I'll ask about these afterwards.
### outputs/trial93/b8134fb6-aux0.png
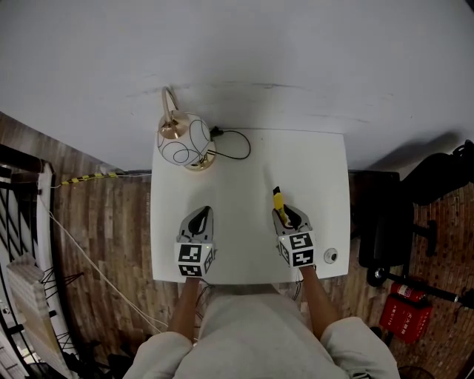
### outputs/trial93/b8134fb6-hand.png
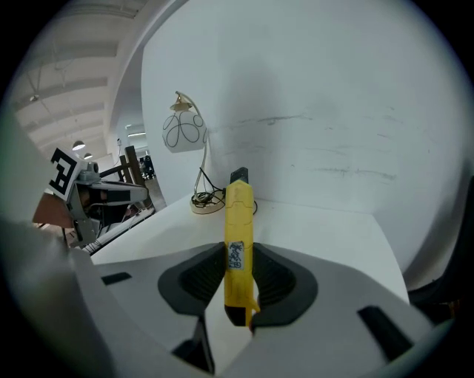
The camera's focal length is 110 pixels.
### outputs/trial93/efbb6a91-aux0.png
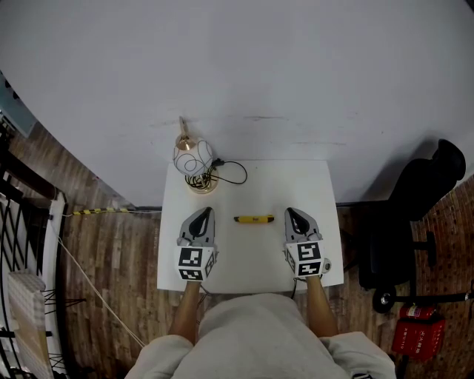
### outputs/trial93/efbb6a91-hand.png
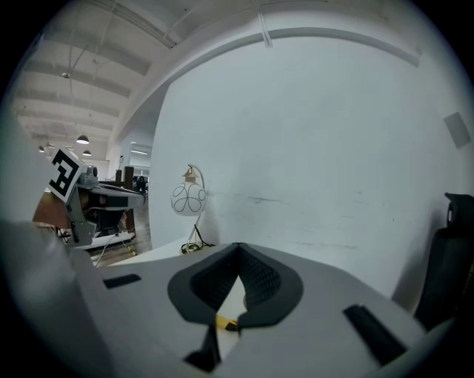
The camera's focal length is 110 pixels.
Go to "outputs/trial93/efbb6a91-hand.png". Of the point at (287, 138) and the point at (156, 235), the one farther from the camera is the point at (156, 235).
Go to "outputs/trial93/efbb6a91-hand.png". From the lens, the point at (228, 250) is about 9.5cm away.
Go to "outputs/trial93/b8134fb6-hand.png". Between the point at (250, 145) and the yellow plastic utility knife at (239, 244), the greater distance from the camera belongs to the point at (250, 145).
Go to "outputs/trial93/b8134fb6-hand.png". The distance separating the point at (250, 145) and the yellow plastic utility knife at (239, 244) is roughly 34.6cm.
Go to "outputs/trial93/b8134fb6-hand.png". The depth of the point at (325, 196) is 31.6cm.
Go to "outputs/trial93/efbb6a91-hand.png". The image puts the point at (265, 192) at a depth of 43.3cm.
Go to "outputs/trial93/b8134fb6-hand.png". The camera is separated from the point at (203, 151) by 48.9cm.
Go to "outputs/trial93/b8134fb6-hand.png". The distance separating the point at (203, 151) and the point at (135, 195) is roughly 38.1cm.
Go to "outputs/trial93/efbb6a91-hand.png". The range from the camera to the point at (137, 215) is 267.2cm.
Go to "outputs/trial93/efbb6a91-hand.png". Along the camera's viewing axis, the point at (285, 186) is 40.1cm out.
